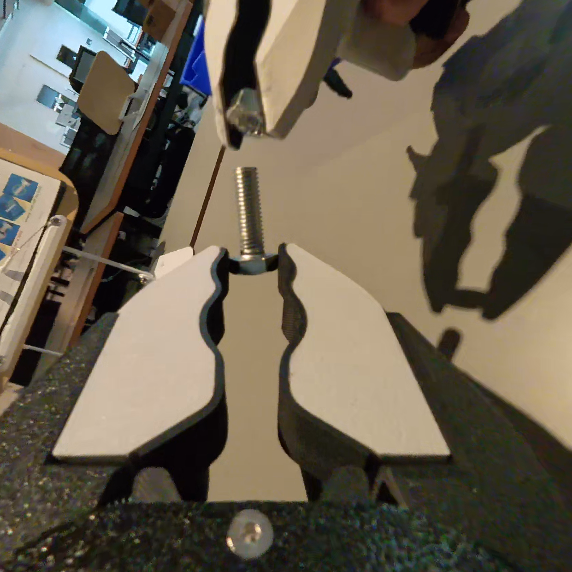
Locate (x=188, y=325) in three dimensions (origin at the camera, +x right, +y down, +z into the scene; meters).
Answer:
(-0.025, 0.010, 0.090)

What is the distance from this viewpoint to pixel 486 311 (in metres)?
0.18

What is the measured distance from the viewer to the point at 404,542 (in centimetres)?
5.1

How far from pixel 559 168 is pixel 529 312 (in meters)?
0.07

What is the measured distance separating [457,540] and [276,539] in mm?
24

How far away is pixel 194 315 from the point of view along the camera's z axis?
9.3cm

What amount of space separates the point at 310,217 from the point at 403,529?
0.904 feet

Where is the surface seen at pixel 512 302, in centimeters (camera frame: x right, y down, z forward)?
(9.8, 0.7, 17.3)

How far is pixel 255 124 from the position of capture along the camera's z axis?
12.4cm

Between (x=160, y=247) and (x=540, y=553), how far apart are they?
62.9cm

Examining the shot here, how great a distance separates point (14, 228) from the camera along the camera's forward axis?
460 mm

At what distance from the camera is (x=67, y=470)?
0.06 meters

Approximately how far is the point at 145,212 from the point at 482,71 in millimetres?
2367

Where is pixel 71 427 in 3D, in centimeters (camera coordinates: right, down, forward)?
(-3.9, 2.6, 6.4)

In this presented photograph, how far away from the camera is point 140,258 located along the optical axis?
6.100 feet

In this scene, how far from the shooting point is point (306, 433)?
0.232 ft

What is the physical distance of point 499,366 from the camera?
6.60 inches
